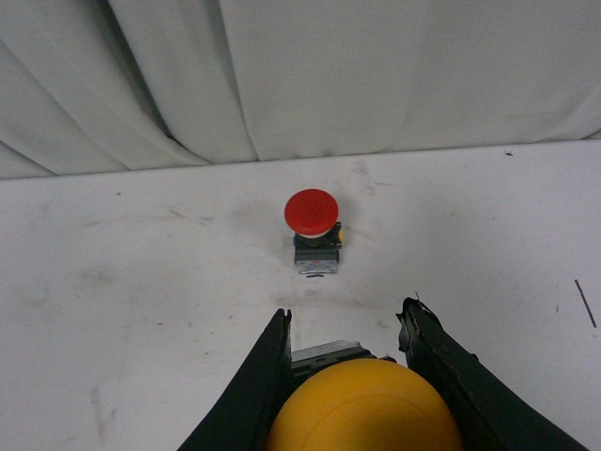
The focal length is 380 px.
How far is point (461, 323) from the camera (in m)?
0.28
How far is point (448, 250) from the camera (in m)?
0.32
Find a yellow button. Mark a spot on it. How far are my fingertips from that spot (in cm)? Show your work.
Where the fingertips would meet: at (330, 314), depth: about 10.0 cm
Yellow button: at (365, 411), depth: about 6.7 cm
Ahead = object depth - fingertip depth = 6.7 - 10.0 = -3.3 cm
Right of the fingertips: about 0.4 cm
Down from the fingertips: about 1.0 cm
Total distance = sqrt(ahead^2 + right^2 + down^2) = sqrt((-3.3)^2 + 0.4^2 + 1.0^2) = 3.5 cm
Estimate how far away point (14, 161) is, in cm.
37.7
